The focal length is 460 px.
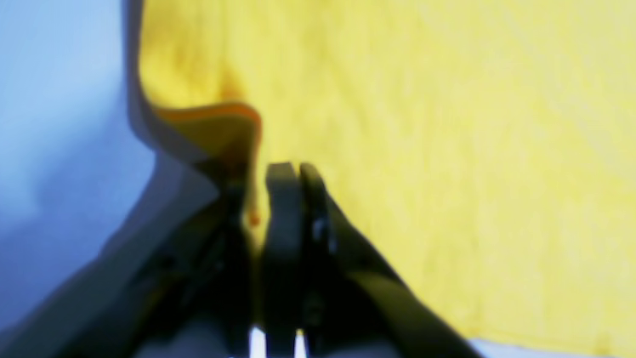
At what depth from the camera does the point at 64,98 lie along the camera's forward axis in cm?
9.7

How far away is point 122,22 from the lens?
0.355 feet

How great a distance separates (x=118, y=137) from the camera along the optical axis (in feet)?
0.34

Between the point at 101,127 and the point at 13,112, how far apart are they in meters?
0.02

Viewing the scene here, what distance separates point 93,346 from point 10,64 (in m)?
0.07

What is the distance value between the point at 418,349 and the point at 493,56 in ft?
0.54

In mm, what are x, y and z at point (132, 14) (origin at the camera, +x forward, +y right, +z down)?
(110, -45, -40)

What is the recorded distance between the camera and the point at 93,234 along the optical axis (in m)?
0.10

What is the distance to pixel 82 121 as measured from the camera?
0.10 m

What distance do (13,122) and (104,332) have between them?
5.5 centimetres

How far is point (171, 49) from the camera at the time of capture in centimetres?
11.6

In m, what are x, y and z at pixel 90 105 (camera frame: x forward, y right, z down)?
(0.101, -0.052, -0.017)

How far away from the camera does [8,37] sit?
0.09 m

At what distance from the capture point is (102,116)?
0.10 m

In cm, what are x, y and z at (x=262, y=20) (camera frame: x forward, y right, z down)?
(13.7, -1.7, -4.6)

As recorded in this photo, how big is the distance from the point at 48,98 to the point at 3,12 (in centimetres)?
1.9

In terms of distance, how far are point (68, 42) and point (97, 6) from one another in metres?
0.01

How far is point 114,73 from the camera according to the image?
0.11m
